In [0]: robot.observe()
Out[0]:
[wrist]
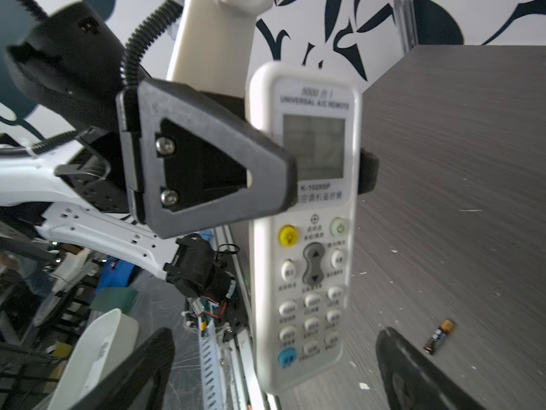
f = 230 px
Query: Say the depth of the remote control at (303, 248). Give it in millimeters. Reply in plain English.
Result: Maybe 91 millimeters.
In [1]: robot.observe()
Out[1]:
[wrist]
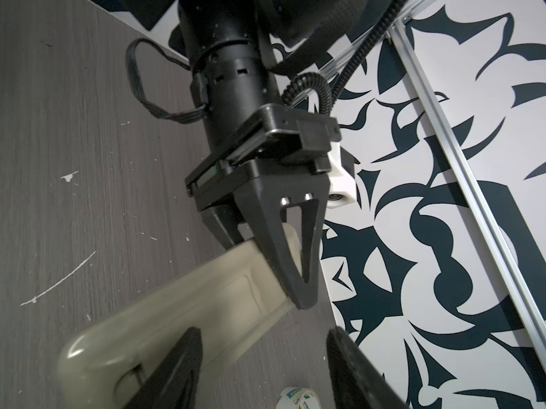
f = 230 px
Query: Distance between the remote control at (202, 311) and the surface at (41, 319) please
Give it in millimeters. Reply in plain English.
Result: Estimated: 255 millimeters.
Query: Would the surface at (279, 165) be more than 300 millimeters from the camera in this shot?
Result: no
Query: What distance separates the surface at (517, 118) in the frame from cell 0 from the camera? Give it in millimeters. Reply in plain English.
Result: Depth: 366 millimeters.
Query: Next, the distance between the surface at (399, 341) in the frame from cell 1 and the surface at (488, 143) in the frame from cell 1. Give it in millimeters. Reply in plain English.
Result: I'd say 498 millimeters.
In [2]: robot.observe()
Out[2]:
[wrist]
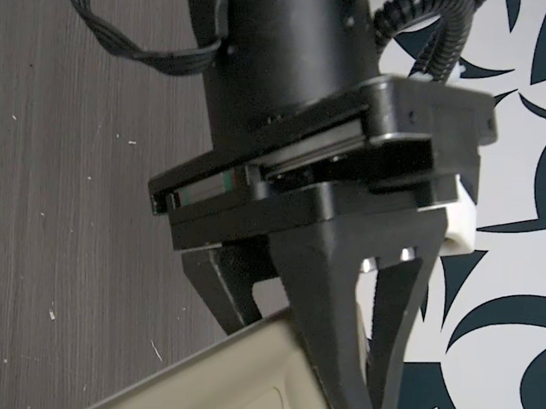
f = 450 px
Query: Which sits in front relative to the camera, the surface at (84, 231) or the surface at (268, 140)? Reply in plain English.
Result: The surface at (268, 140) is nearer the lens.
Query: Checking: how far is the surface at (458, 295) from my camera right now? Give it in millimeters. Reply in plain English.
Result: It's roughly 642 millimeters from the lens.
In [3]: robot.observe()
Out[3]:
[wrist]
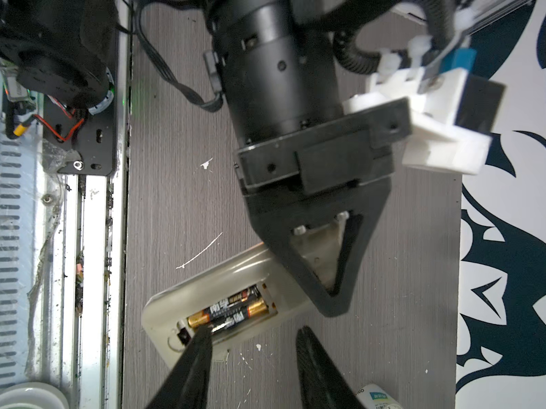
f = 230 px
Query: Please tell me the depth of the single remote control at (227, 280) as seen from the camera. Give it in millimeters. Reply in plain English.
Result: It's 129 millimeters away.
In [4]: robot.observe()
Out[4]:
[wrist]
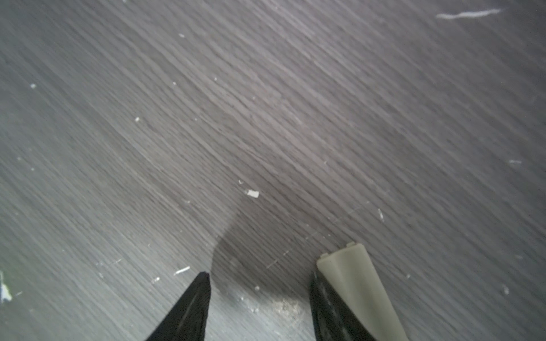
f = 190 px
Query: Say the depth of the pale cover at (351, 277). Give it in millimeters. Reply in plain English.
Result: The camera is 93 millimeters from the pale cover at (351, 277).
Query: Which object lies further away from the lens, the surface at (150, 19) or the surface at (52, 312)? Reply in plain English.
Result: My answer is the surface at (52, 312).
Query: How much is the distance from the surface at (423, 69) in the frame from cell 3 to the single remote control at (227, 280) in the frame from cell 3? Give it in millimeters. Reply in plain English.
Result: Roughly 152 millimeters.
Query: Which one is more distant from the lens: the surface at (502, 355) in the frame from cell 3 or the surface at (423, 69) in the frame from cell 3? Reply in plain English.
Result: It would be the surface at (502, 355) in the frame from cell 3.
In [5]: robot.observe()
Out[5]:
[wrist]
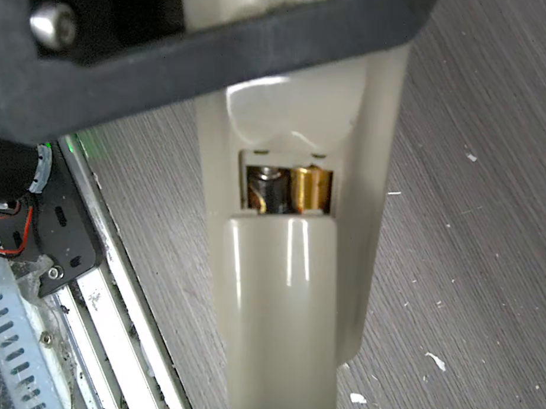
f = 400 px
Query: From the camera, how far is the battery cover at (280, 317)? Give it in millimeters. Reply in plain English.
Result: Depth: 81 millimeters.
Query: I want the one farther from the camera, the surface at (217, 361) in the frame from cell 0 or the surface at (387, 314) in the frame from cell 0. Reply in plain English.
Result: The surface at (217, 361) in the frame from cell 0 sits farther back.
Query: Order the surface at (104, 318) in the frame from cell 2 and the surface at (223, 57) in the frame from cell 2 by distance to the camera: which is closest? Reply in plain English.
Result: Should be the surface at (223, 57) in the frame from cell 2.
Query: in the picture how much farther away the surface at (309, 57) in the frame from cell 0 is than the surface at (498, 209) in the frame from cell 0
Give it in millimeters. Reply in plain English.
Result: It's 326 millimeters deeper.
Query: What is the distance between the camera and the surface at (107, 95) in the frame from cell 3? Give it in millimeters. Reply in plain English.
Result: Estimated at 262 millimeters.
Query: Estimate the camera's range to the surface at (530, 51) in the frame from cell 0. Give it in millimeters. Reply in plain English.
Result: Around 426 millimeters.
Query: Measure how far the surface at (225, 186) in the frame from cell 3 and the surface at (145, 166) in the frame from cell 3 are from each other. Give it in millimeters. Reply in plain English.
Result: roughly 112 millimeters
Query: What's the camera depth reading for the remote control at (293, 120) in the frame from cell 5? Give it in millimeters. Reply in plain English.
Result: Roughly 84 millimeters.
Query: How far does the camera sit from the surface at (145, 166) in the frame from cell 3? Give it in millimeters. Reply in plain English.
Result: 297 millimeters or so.
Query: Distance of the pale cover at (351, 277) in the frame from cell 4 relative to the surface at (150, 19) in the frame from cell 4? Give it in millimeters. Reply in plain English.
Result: Approximately 157 millimeters.
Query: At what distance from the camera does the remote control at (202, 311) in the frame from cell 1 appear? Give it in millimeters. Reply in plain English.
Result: The camera is 103 millimeters from the remote control at (202, 311) in the frame from cell 1.
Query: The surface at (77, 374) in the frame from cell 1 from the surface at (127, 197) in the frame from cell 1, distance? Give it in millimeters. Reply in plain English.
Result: They're about 311 millimeters apart.
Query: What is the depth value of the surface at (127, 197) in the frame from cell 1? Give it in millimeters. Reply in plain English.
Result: Its depth is about 337 millimeters.
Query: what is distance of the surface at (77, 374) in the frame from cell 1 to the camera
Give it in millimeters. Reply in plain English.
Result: The depth is 75 millimeters.
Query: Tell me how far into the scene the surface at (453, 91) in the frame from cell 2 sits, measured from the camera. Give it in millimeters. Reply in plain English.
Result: 129 millimeters.
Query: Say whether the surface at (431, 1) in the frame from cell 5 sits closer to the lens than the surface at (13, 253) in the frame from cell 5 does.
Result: yes
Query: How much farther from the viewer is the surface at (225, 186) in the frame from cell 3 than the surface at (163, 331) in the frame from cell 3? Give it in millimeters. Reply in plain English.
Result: Just about 214 millimeters.
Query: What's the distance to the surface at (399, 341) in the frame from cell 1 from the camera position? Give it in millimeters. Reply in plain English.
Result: It's 612 millimeters away.
